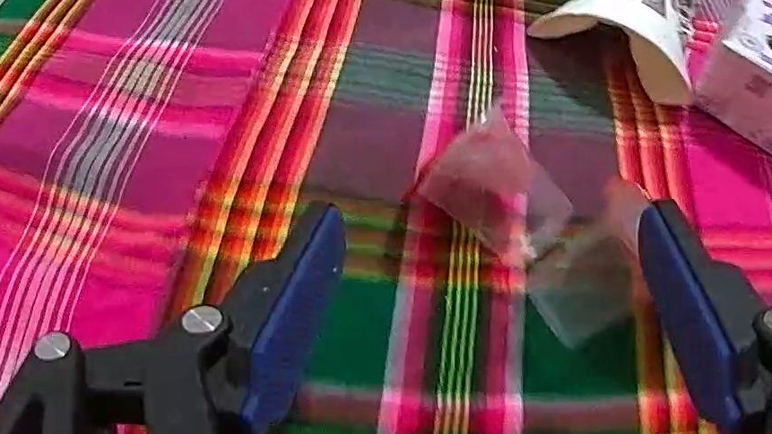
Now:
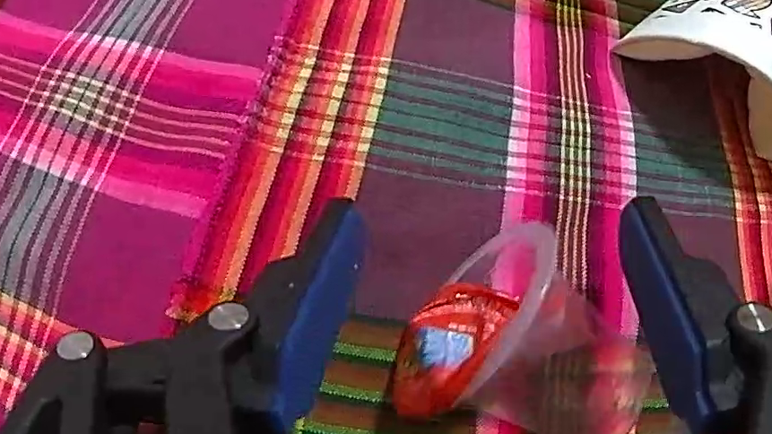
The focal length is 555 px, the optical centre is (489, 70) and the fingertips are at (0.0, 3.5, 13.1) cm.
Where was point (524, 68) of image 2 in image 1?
[447, 46]
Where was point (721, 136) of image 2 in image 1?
[608, 83]
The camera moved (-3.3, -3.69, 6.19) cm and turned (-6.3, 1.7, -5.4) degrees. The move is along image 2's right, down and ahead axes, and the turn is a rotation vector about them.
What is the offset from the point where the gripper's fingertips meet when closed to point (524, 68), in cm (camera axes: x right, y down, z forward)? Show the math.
In image 1: (447, 46)
Lens distortion: small
Without the rotation = (447, 46) rotated by (6.3, -1.7, 5.4) degrees = (435, -20)
Disparity in x = 435 - 524 = -89 px
Pixels from centre = 435 - 489 = -54 px
Depth = (focal length * move right - pixels from centre * move ahead) / disparity = (555 * (-3.3) - (-54) * 6.19) / (-89) = (-1831.5 - (-334.26)) / (-89) = -1497.24 / (-89) = 16.8 cm
Right of the camera = (x - centre x) * depth / focal length = (524 - 489) * 16.8 / 555 = 1.1 cm
Down from the camera = (y - centre y) * depth / focal length = (68 - 70) * 16.8 / 555 = -0.1 cm
From the fingertips = (right, down, depth) - fingertips = (1.1, -0.1, 16.8) - (0.0, 3.5, 13.1) = (1.1, -3.6, 3.7) cm
Between the fingers? no
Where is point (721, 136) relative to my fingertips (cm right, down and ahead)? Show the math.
In image 1: (608, 83)
Lens distortion: too large to triangulate
Estimated depth ~ 17.0 cm
Right of the camera ~ 7.6 cm
Down from the camera ~ 2.2 cm
From the fingertips = (right, down, depth) - fingertips = (7.6, 2.2, 17.0) - (0.0, 3.5, 13.1) = (7.6, -1.3, 3.9) cm
Between the fingers? no
